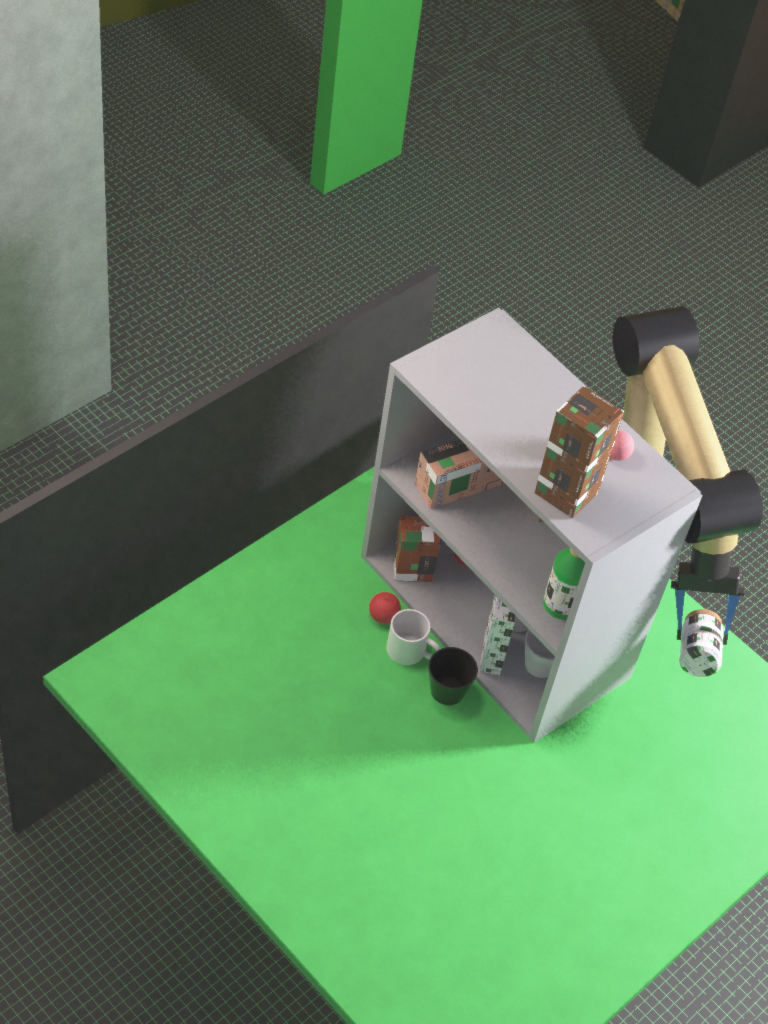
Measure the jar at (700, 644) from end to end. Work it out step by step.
Real size ≈ 12.3 cm
Opposite edges: (699, 676), (703, 609)
Size in the image = √((703 − 699)² + (676 − 609)²) = 67 px
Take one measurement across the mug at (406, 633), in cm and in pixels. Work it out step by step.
Real size ≈ 9.9 cm
Opposite edges: (397, 612), (418, 661)
Size in the image = √((418 − 397)² + (661 − 612)²) = 53 px
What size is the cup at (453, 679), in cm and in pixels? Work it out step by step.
Real size ≈ 10.3 cm
Opposite edges: (453, 647), (453, 704)
Size in the image = 704 − 647 = 57 px
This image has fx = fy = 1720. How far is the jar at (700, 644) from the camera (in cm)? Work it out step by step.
Distance from the camera = focal length × real size ÷ size in the image = 1720 × 12.3 ÷ 67 = 315.8 cm
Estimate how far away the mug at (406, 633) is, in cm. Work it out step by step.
Distance from the camera = focal length × real size ÷ size in the image = 1720 × 9.9 ÷ 53 = 321.3 cm
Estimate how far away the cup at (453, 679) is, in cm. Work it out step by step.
Distance from the camera = focal length × real size ÷ size in the image = 1720 × 10.3 ÷ 57 = 310.8 cm
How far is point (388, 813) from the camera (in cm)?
296.6
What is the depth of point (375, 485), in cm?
312.5
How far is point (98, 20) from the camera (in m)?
3.660
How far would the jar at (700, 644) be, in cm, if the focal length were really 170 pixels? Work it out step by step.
Distance from the camera = focal length × real size ÷ size in the image = 170 × 12.3 ÷ 67 = 31.2 cm
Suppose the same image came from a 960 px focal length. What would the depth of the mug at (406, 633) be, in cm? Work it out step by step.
Distance from the camera = focal length × real size ÷ size in the image = 960 × 9.9 ÷ 53 = 179.3 cm
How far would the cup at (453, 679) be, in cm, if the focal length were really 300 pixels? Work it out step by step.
Distance from the camera = focal length × real size ÷ size in the image = 300 × 10.3 ÷ 57 = 54.2 cm
